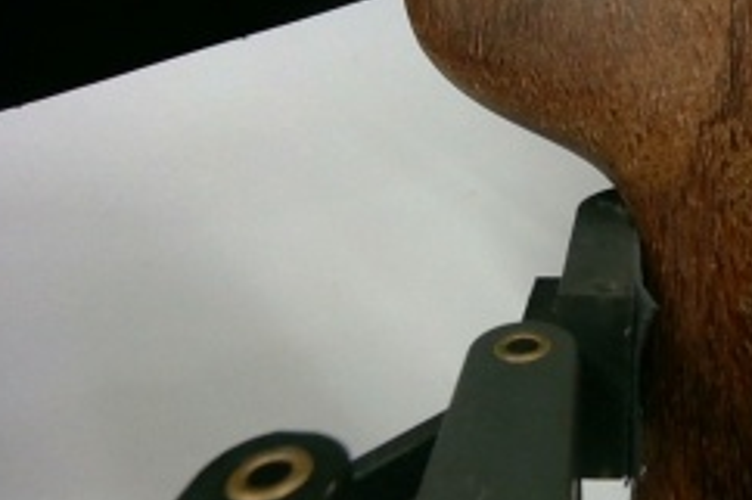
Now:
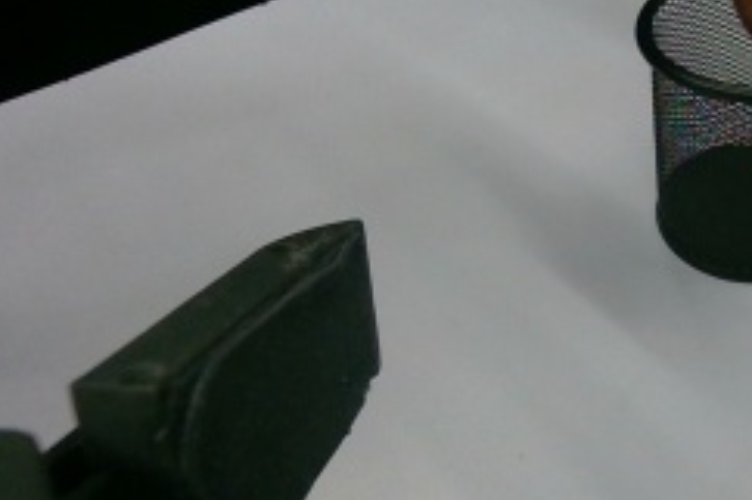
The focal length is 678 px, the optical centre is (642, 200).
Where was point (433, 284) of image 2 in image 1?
[425, 338]
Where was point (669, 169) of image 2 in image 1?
hidden
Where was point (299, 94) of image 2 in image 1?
[281, 132]
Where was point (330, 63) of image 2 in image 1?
[316, 101]
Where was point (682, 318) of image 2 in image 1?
hidden
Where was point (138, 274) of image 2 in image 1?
[87, 321]
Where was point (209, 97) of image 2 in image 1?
[182, 131]
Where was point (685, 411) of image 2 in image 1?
hidden
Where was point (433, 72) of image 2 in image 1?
[426, 114]
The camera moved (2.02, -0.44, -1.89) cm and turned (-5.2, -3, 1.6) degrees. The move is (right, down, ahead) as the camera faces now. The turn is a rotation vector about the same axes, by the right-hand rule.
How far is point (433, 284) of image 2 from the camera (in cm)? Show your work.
Same point in image 1: (425, 338)
Lens distortion: small
Without the rotation = (425, 338) rotated by (5.2, 3, -1.6) degrees = (469, 279)
Shift in x = 469 - 433 = 36 px
Pixels from centre = 469 - 642 = -173 px
Depth = (focal length * move right - pixels from centre * move ahead) / shift = (678 * 2.02 - (-173) * (-1.89)) / 36 = (1369.56 - 326.97) / 36 = 1042.59 / 36 = 29.0 cm
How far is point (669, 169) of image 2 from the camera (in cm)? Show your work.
Same point in image 1: hidden, so can't triangulate
Depth by eye ~ 26.4 cm
